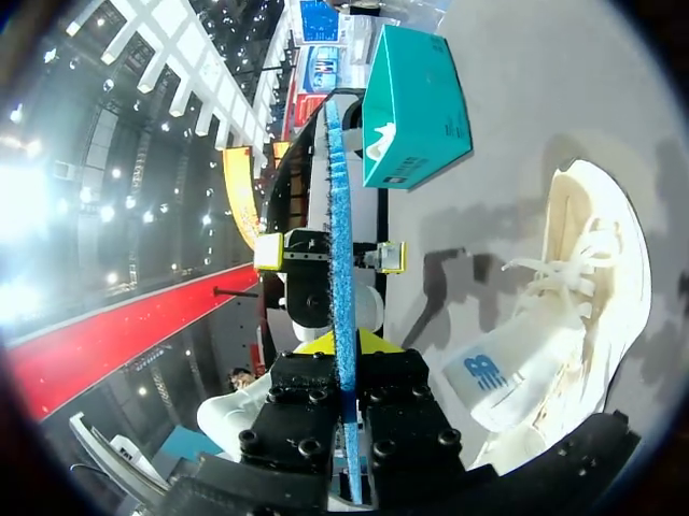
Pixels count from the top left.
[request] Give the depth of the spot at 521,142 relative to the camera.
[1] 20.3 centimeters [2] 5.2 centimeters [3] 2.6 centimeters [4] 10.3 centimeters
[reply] 1
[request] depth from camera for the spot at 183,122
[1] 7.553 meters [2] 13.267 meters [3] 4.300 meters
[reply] 3
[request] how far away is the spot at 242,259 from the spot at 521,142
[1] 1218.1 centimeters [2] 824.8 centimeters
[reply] 2
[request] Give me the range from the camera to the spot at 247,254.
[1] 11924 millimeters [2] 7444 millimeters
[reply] 2
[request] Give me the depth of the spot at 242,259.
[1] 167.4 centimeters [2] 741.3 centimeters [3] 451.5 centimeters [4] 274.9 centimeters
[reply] 2
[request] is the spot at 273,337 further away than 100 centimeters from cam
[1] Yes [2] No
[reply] 1
